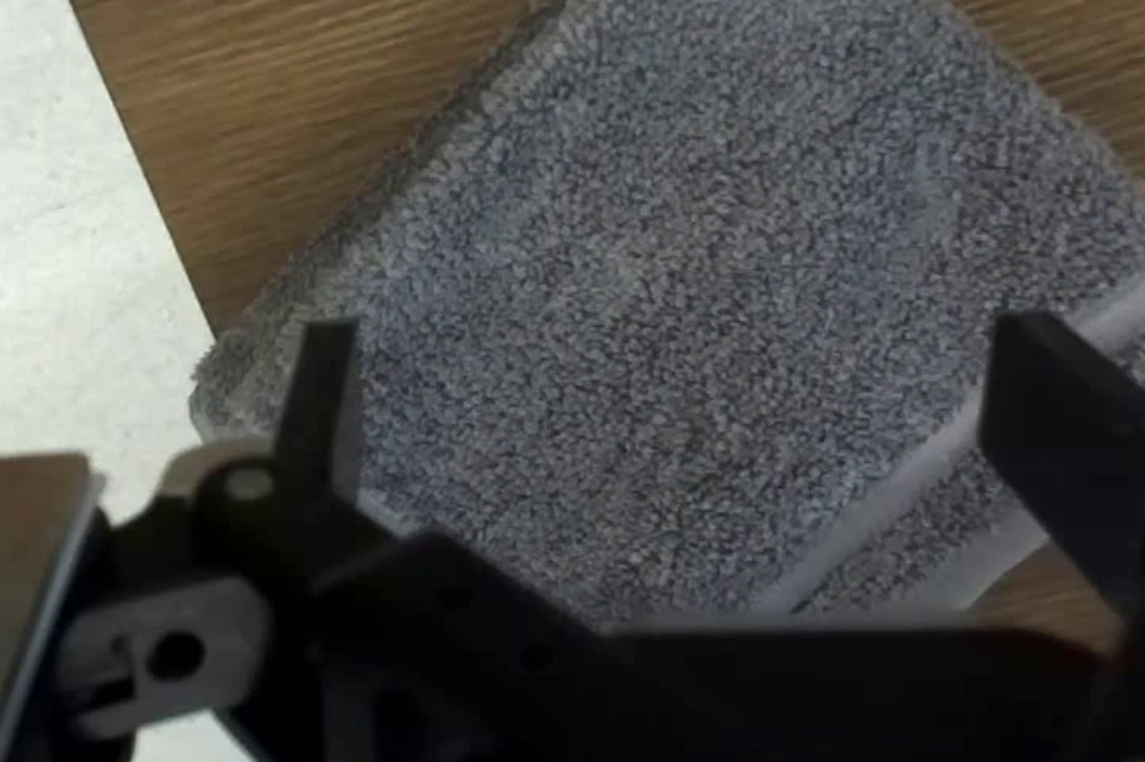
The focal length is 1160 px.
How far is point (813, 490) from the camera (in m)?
0.249
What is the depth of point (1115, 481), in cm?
13.1
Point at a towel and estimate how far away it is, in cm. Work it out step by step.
Location: (690, 247)
Edge pixels: (453, 96), (893, 515)
Span in pixels = sqrt((893 - 453)^2 + (515 - 96)^2) = 608 px
Real span: about 13.0 cm
Depth = focal length * real span / span in pixels = 1160 * 13.0 / 608 = 24.8 cm
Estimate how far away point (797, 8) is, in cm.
22.7
